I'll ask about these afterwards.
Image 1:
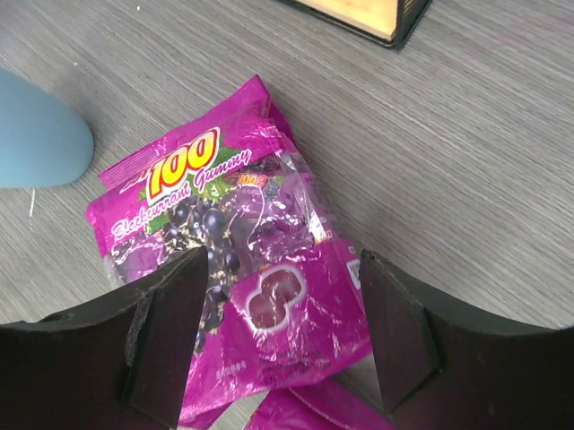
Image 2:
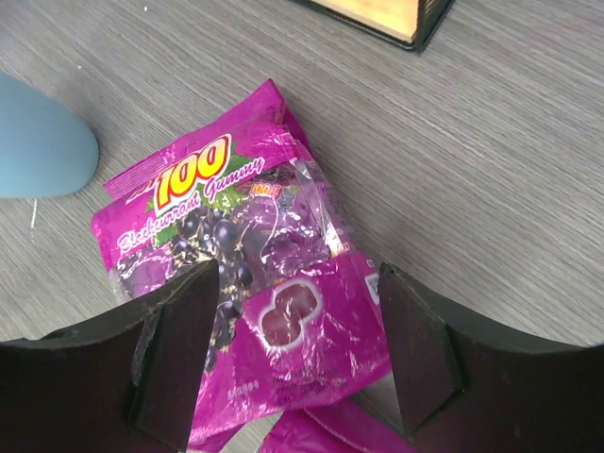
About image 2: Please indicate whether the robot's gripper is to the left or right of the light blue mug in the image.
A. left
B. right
B.

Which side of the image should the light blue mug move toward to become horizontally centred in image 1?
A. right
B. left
A.

